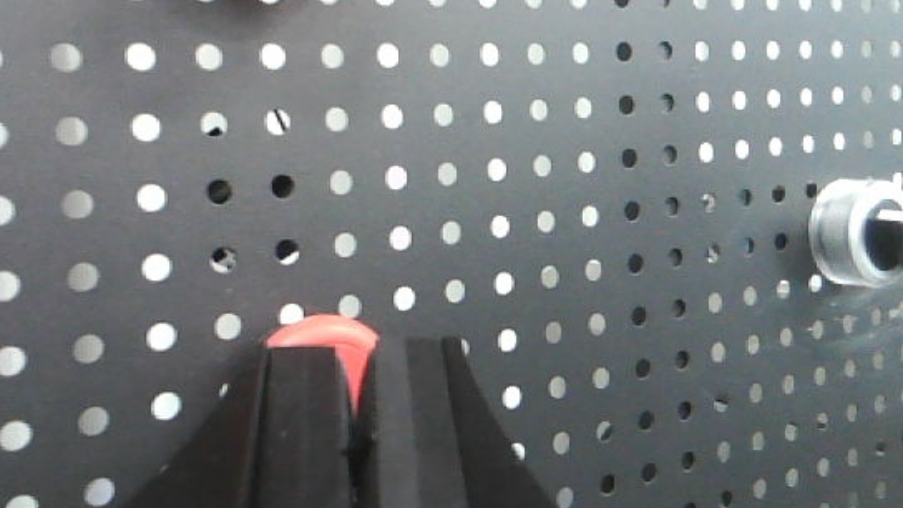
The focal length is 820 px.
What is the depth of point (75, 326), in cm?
17.5
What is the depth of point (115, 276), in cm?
17.8
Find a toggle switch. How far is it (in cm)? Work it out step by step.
Position in the image: (859, 229)
Endpoints: (855, 180), (855, 284)
Size in the image = 284 − 180 = 104 px
True size ≈ 3.4 cm
Depth = focal length × true size / size in the image = 820 × 3.4 / 104 = 26.8 cm
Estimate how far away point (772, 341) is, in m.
0.27
